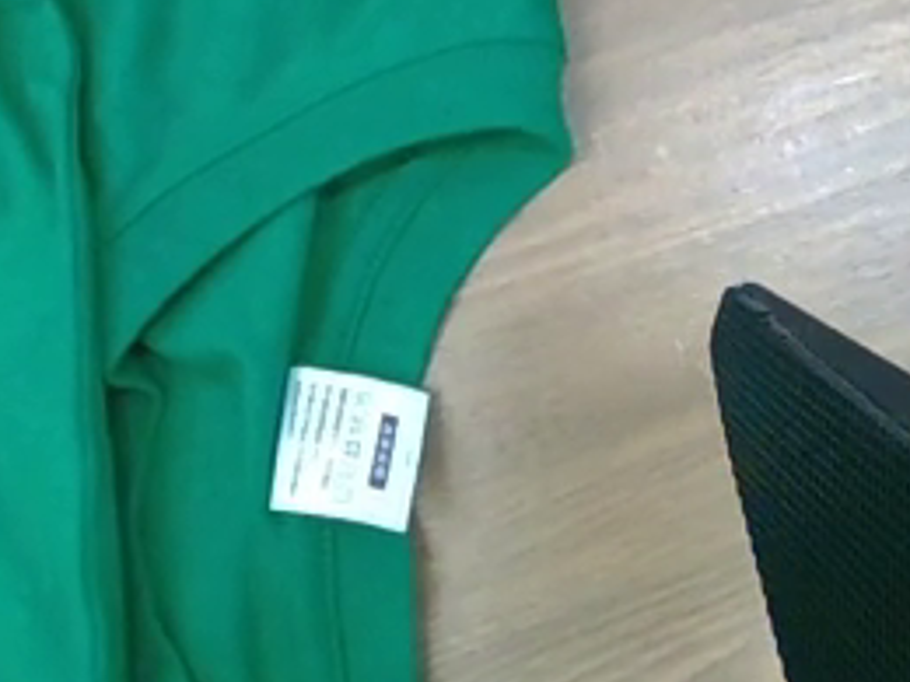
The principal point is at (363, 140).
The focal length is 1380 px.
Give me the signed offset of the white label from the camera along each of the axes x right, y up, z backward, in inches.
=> (0.0, -2.5, -11.3)
